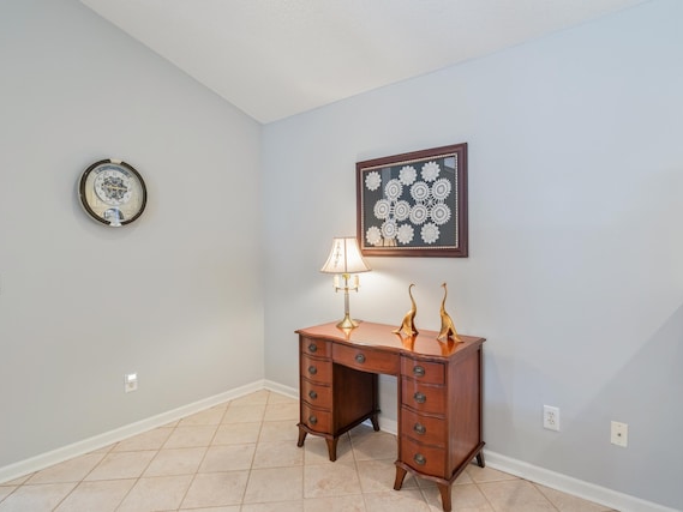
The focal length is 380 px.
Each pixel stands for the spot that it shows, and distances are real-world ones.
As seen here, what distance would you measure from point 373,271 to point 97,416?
2001mm

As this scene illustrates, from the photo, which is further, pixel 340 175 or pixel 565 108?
pixel 340 175

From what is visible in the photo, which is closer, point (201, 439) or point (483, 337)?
point (483, 337)

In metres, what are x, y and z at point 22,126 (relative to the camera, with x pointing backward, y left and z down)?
(-2.16, 1.78, -0.72)

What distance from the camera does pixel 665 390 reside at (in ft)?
5.24

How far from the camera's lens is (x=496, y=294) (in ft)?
6.76

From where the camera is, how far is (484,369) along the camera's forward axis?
2.11m

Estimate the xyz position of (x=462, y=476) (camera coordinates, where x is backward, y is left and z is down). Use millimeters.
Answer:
(-1996, -648, 1176)

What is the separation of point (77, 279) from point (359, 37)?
2.23 m

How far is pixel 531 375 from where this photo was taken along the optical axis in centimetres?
195

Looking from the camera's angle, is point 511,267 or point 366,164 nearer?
point 511,267

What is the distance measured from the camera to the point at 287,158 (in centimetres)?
317

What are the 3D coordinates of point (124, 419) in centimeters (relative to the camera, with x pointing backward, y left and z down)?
(-256, 145, 109)

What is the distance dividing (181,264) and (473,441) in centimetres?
229

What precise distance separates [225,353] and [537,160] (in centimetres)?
265

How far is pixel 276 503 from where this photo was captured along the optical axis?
1831 mm

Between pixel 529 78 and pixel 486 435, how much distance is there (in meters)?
1.94

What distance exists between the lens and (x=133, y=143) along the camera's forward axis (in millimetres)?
2619

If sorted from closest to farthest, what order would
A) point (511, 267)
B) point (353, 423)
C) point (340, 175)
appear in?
point (511, 267) → point (353, 423) → point (340, 175)

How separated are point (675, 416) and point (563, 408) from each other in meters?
0.43

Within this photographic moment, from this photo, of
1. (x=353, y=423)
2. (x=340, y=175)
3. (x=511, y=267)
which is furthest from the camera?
(x=340, y=175)

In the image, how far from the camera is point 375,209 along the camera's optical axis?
256cm

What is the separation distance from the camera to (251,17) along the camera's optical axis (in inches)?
86.4
